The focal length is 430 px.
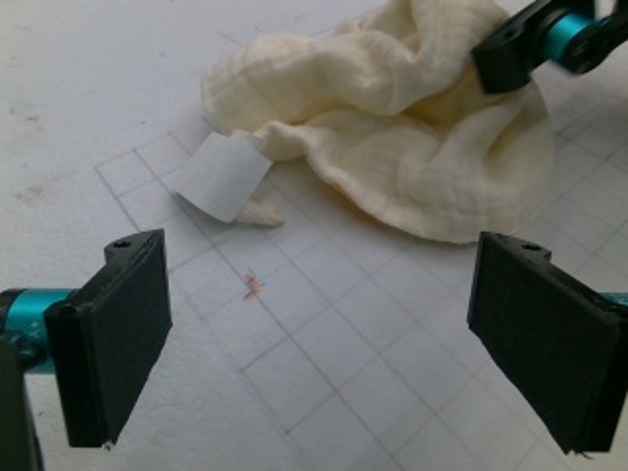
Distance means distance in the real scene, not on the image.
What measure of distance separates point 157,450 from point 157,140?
0.459ft

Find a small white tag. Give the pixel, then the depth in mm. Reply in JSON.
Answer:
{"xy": [218, 177], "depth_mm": 174}

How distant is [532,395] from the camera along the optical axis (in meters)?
0.08

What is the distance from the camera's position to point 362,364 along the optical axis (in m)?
0.14

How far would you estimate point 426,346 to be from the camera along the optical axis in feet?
0.49

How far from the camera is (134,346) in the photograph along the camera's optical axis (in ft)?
0.26

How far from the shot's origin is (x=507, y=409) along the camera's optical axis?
140 millimetres

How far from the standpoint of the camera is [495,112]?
0.17 metres

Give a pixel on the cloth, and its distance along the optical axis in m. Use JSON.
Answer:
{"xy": [393, 128], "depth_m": 0.186}

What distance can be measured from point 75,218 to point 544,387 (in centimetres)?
17.0

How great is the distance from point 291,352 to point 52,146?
0.502 ft

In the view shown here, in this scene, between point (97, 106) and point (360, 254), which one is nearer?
point (360, 254)

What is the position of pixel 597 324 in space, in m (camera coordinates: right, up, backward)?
(0.042, -0.013, -0.067)

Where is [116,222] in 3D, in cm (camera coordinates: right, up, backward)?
(-8.2, 0.5, -17.0)

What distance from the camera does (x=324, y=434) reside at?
129mm

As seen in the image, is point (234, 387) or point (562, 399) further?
point (234, 387)

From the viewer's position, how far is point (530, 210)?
7.27 inches

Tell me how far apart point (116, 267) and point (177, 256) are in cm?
8.7

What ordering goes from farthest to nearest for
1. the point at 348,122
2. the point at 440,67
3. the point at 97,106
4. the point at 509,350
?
1. the point at 97,106
2. the point at 348,122
3. the point at 440,67
4. the point at 509,350
